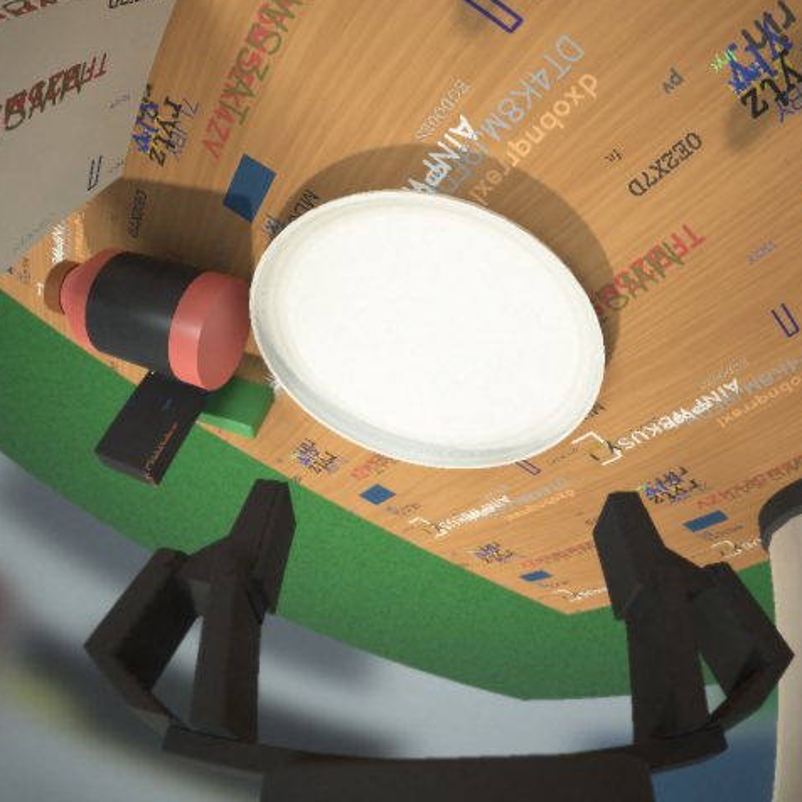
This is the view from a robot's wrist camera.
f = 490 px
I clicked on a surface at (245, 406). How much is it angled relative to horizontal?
90 deg

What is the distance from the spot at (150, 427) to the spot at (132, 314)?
2.6 in

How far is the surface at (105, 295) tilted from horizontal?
53 deg

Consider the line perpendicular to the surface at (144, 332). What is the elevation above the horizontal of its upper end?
61 deg

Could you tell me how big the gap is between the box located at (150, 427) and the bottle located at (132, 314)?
0.8 in

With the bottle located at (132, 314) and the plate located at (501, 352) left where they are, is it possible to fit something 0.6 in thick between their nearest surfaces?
No

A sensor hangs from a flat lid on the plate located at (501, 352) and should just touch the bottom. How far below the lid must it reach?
0.4 in

